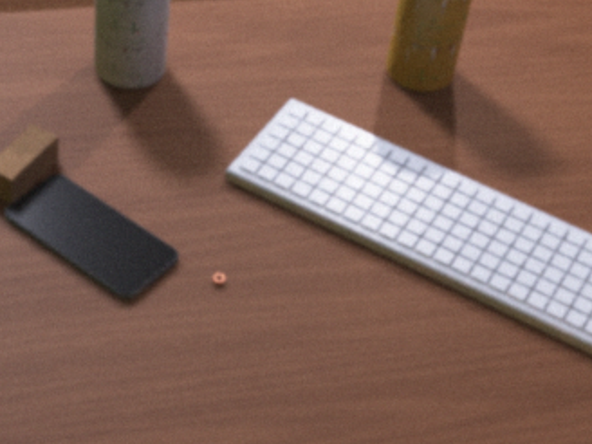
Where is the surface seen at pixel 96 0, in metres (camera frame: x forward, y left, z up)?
(1.487, 0.197, 0.219)

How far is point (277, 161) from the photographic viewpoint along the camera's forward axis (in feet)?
4.823

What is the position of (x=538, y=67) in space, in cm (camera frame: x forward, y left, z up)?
(164.0, -26.2, 16.7)

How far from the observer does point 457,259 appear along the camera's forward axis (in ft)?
4.611

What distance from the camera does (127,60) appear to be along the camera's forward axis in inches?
59.52

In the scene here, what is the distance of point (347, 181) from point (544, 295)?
0.219 meters

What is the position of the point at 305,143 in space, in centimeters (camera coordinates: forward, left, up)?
(149.7, -1.0, 7.8)

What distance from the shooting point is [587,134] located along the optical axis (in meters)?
1.573

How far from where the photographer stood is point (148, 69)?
5.015ft

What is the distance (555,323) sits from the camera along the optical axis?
1.367m

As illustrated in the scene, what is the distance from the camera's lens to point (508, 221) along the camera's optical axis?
144.7 centimetres

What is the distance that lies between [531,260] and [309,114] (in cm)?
27.4

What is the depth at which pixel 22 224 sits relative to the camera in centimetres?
138.8

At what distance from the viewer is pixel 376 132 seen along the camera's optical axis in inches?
60.63
